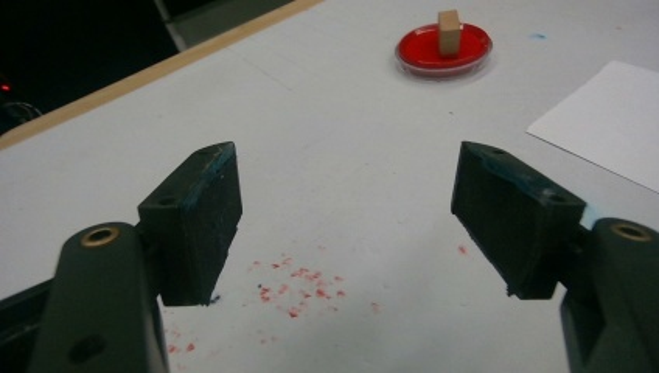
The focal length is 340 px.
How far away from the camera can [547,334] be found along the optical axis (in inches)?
5.58

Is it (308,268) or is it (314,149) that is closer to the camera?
(308,268)

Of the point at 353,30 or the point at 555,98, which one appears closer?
the point at 555,98

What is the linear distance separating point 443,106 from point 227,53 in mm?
264

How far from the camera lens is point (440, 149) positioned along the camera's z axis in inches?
8.88

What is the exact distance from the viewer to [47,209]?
0.258 m

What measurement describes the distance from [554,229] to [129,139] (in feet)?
1.084

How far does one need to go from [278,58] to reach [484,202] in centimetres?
31.7

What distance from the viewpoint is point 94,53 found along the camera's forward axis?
56.21 inches

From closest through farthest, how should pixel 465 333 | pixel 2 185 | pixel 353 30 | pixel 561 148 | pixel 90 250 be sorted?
pixel 90 250 < pixel 465 333 < pixel 561 148 < pixel 2 185 < pixel 353 30

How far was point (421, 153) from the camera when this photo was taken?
226 mm

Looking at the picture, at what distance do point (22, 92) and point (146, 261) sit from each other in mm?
1899

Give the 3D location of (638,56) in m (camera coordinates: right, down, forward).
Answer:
(0.232, -0.098, 0.252)

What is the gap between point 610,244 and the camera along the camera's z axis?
0.215ft

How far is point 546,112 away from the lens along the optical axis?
23.1 centimetres

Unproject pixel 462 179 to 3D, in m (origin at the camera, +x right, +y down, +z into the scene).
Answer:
(0.041, -0.002, 0.104)

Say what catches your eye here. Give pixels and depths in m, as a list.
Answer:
- block (448, 31): 0.259 m
- red dish (423, 47): 0.295 m

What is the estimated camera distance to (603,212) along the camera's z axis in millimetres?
175
